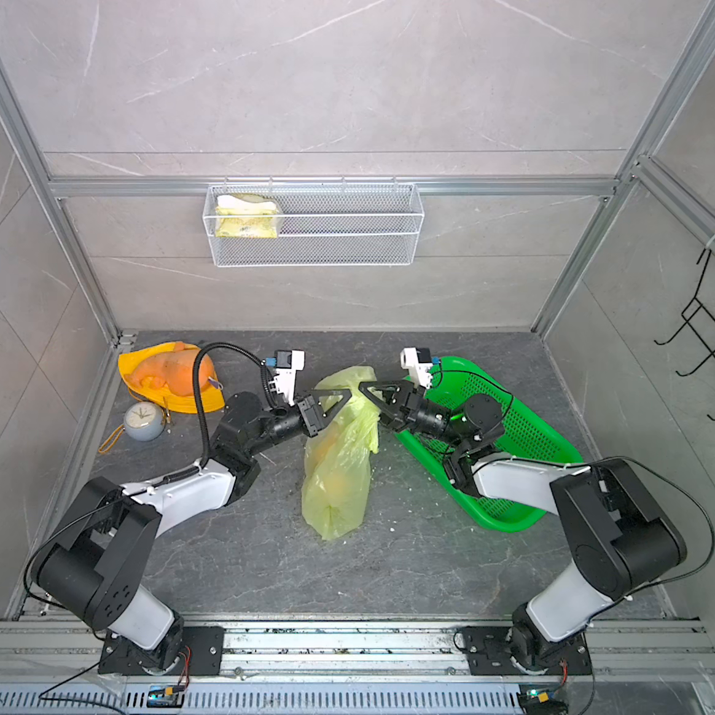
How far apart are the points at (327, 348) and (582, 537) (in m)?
0.788
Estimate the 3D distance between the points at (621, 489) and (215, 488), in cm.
48.9
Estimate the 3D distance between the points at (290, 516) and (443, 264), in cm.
69.7
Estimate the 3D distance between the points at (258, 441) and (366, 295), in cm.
62.3
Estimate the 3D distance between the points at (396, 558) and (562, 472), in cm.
41.2
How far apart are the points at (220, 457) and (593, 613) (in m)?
0.528
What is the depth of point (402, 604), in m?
0.802
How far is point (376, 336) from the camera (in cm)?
122.2
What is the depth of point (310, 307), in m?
1.203
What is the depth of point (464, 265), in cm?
110.4
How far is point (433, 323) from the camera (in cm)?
125.8
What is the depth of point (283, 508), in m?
0.917
